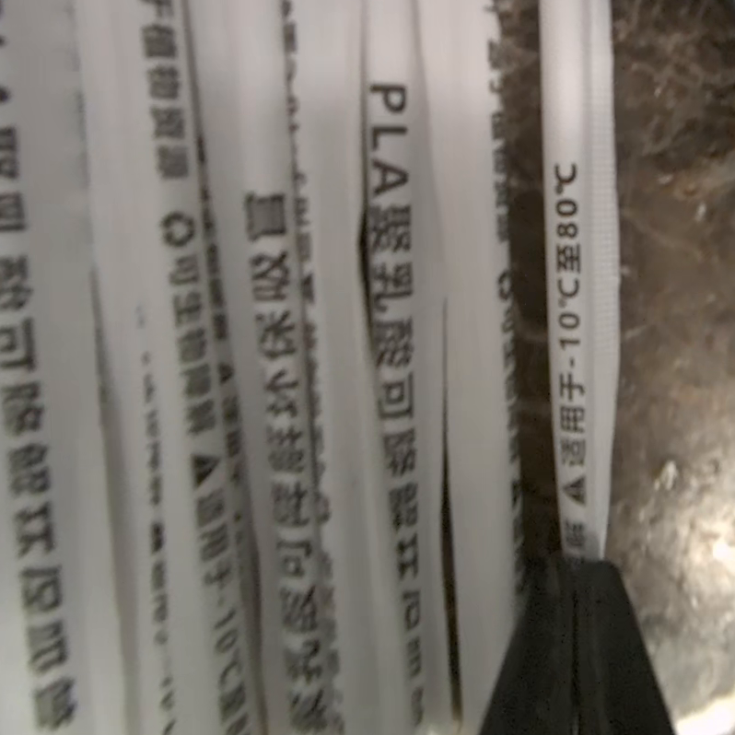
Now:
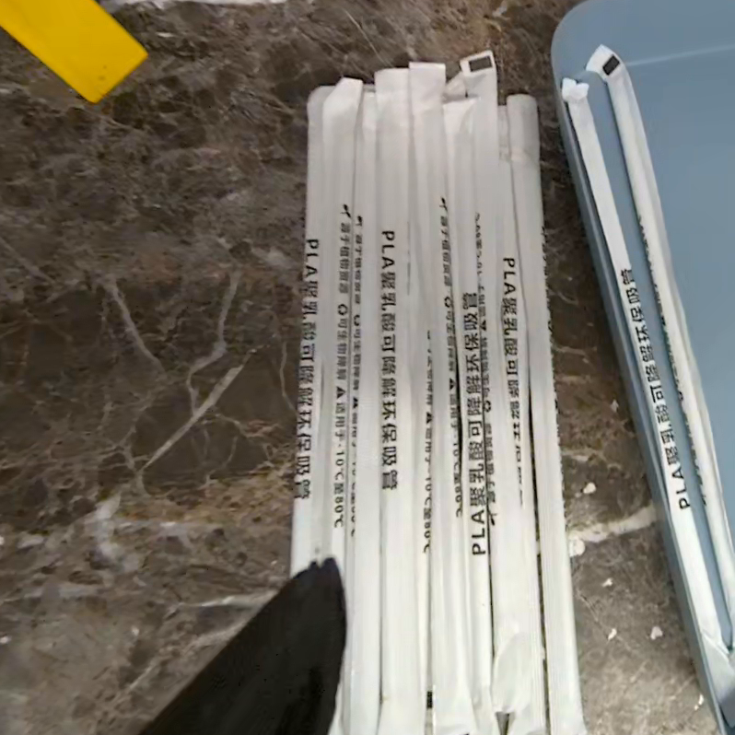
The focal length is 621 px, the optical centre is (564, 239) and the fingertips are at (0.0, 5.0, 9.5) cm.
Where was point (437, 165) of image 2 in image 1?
out of view
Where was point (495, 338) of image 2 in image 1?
[341, 324]
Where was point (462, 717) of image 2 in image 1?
out of view
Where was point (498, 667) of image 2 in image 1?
out of view
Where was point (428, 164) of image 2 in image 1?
out of view
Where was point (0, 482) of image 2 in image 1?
out of view
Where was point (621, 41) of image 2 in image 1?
out of view
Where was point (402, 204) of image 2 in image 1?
out of view
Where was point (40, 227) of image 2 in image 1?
out of view
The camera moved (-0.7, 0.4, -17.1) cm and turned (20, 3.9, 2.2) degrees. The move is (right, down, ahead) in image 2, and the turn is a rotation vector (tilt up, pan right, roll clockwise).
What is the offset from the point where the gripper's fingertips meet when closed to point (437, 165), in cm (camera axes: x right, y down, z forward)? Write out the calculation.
Match in image 1: out of view, so can't triangulate
Depth ≈ 25.5 cm
Right of the camera ≈ -5.2 cm
Down from the camera ≈ -2.8 cm
Offset = (right, down, depth) - fingertips = (-5.2, -2.8, 25.5) - (0.0, 5.0, 9.5) = (-5.2, -7.8, 16.0) cm
Is that point where the fingertips would close? no
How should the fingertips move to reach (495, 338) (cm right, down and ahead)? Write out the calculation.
Match in image 1: (341, 324)
Lens distortion: small
Corrected for the turn = (341, 324) rotated by (-20, -3.9, -2.2) degrees = (269, 584)
Shift in y = 584 - 338 = 246 px
Pixels from centre = 584 - 239 = 345 px
Depth = (focal length * move down - pixels from centre * move ahead) / shift = (621 * 0.4 - 345 * (-17.1)) / 246 = (248.4 - (-5899.5)) / 246 = 6147.9 / 246 = 25.0 cm
Right of the camera ≈ -2.8 cm
Down from the camera ≈ 3.8 cm
Offset = (right, down, depth) - fingertips = (-2.8, 3.8, 25.0) - (0.0, 5.0, 9.5) = (-2.8, -1.2, 15.5) cm
Is that point where the fingertips would close? no
